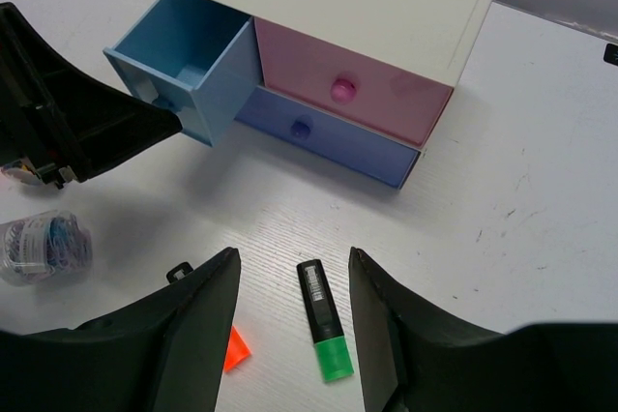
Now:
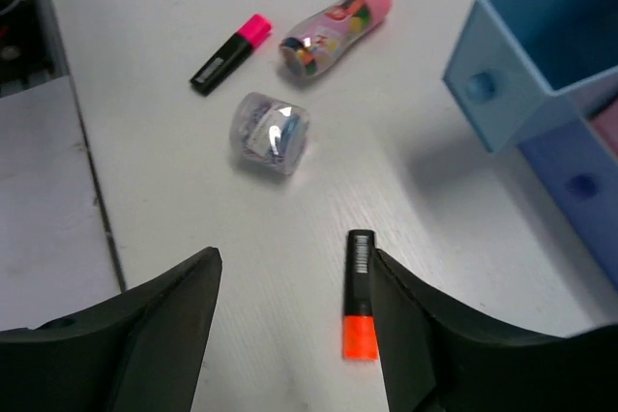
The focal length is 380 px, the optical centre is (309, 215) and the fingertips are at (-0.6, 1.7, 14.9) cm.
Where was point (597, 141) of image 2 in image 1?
[279, 96]
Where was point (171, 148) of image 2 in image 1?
out of view
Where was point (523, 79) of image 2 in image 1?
[175, 89]
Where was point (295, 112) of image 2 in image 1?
[50, 217]
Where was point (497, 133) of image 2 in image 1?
[202, 130]
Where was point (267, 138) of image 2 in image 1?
[37, 254]
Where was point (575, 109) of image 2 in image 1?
[248, 82]
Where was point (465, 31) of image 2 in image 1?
[124, 76]
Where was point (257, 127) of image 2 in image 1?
[20, 251]
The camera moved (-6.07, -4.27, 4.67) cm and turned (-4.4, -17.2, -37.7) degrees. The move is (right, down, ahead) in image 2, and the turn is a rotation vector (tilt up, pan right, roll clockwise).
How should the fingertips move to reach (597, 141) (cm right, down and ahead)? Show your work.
Match in image 1: (279, 96)
Lens distortion: small
Without the rotation = (279, 96) rotated by (4.4, 17.2, 37.7) degrees = (484, 103)
Shift in x = 484 − 597 = -113 px
Pixels from centre = 484 − 309 = 175 px
Depth = (focal length × move right − pixels from centre × move ahead) / shift = (380 × (-6.07) − 175 × 4.67) / (-113) = (-2306.6 − 817.25) / (-113) = -3123.85 / (-113) = 27.6 cm
Right of the camera ≈ 21.2 cm
Down from the camera ≈ -5.5 cm
From the fingertips = (right, down, depth) − fingertips = (21.2, -5.5, 27.6) − (-0.6, 1.7, 14.9) = (21.8, -7.2, 12.7) cm
Would closing now pinch that exact spot? no
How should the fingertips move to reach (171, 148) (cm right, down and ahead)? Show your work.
Match in image 1: out of view, so can't triangulate
Estimated depth ≈ 37.1 cm
Right of the camera = (x − centre x) × depth / focal length = (171 − 309) × 37.1 / 380 = -13.5 cm
Down from the camera = (y − centre y) × depth / focal length = (148 − 215) × 37.1 / 380 = -6.5 cm
From the fingertips = (right, down, depth) − fingertips = (-13.5, -6.5, 37.1) − (-0.6, 1.7, 14.9) = (-12.9, -8.2, 22.2) cm
Would closing now pinch that exact spot? no
